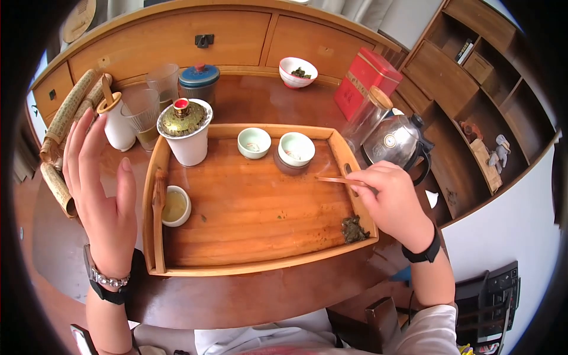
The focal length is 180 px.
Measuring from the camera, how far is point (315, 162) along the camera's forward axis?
13.91 inches

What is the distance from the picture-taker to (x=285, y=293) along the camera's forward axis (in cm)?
22.9

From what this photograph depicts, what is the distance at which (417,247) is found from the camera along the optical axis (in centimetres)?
18.5

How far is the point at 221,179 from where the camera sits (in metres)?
0.278

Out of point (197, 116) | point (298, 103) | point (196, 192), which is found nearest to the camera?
point (197, 116)

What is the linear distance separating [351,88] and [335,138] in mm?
198

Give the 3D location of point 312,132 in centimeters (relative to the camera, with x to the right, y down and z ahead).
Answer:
(4.7, -10.6, 36.6)

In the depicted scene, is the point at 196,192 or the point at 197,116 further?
the point at 196,192

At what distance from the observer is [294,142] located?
11.83 inches

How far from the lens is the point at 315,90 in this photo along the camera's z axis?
49.0cm

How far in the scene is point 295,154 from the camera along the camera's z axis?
303mm

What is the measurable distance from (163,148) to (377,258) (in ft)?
1.626

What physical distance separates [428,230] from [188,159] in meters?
0.362

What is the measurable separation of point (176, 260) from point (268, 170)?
208mm

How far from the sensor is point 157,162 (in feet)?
0.747

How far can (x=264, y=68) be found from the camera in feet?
1.536

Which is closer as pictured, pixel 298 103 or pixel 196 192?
pixel 196 192

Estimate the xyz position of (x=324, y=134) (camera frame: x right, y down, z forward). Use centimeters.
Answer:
(7.4, -10.6, 37.6)

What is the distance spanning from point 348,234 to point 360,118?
0.255 meters

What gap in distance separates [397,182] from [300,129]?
22.5 cm

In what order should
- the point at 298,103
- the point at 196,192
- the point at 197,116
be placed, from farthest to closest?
the point at 298,103 → the point at 196,192 → the point at 197,116

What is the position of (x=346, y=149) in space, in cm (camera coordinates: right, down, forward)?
(11.3, -6.8, 35.0)
